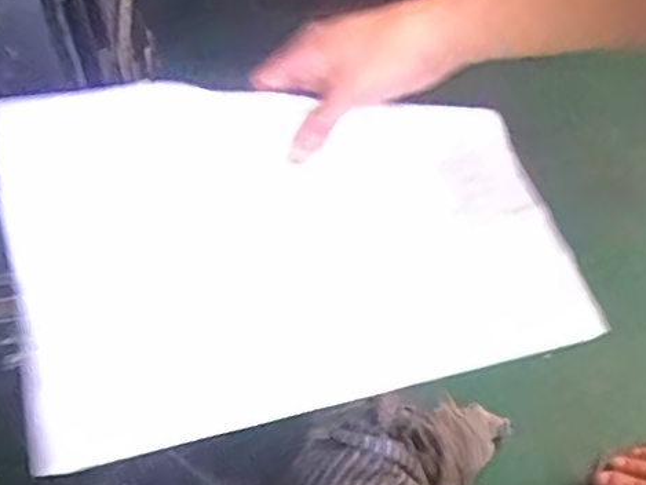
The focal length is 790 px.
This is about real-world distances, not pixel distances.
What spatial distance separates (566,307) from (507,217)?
0.070 meters

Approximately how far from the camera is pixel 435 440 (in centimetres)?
51.9

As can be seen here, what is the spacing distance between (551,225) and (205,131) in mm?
209

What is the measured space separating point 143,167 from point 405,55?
6.26 inches

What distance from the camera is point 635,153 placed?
0.770m

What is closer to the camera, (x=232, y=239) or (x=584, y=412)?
(x=232, y=239)

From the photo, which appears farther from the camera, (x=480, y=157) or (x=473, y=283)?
(x=480, y=157)

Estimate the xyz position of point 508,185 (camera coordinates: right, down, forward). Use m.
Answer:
(0.112, -0.034, 0.486)

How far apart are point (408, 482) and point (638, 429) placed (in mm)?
195

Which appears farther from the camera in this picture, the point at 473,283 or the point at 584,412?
the point at 584,412

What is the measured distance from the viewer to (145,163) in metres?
0.449

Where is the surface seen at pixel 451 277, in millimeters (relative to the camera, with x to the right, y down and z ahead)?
(72, 20, 449)

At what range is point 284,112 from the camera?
1.568ft

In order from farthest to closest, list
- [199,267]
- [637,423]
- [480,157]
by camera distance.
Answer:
1. [637,423]
2. [480,157]
3. [199,267]

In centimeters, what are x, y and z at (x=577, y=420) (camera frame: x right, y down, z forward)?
(18.3, 12.8, 56.1)

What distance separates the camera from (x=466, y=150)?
498mm

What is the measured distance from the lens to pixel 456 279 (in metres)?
0.448

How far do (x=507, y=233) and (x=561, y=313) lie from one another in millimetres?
62

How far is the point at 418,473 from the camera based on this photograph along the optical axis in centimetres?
48.2

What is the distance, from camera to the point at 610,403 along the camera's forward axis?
0.573m

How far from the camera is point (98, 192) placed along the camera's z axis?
43.3 cm

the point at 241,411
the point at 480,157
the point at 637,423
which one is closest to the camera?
the point at 241,411

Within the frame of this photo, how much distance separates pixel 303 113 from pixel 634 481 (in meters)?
0.297
